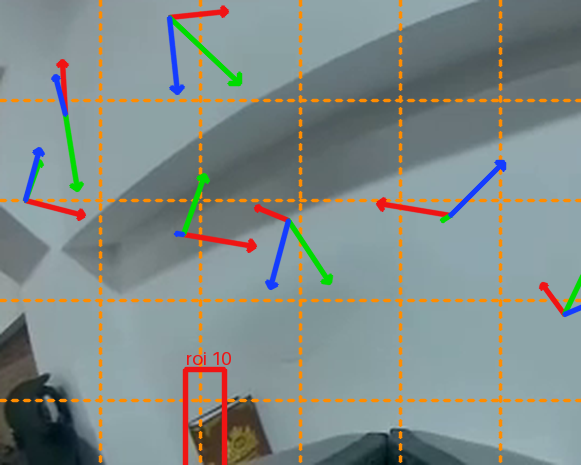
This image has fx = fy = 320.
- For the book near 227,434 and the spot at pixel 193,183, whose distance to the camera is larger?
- the spot at pixel 193,183
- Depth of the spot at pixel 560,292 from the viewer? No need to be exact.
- 39cm
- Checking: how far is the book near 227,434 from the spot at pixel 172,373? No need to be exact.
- 31cm
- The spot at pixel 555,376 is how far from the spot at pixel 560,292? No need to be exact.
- 15cm
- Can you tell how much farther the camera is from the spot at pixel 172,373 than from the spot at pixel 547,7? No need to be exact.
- 53cm
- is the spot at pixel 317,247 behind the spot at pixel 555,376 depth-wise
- yes
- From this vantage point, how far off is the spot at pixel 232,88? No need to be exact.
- 55cm
